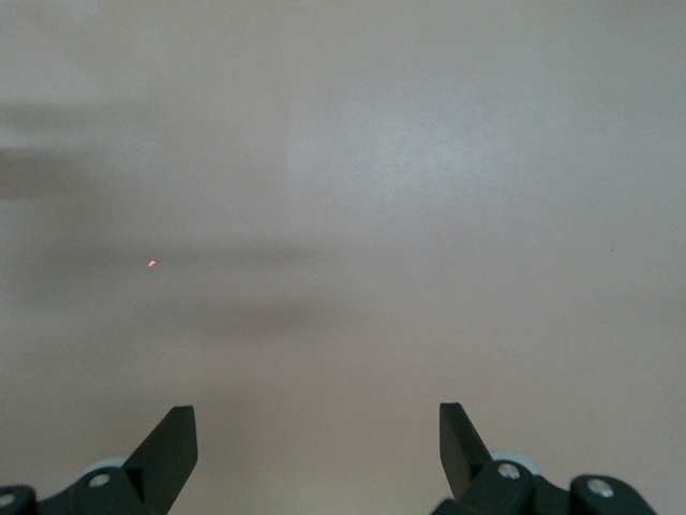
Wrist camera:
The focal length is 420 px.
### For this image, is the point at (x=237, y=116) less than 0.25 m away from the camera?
No.

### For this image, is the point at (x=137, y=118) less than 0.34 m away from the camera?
No.

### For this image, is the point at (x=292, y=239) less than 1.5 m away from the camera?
Yes.

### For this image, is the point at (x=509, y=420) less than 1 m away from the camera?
Yes.

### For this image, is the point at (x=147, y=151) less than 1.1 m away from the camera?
Yes.

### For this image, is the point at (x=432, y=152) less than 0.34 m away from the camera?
No.

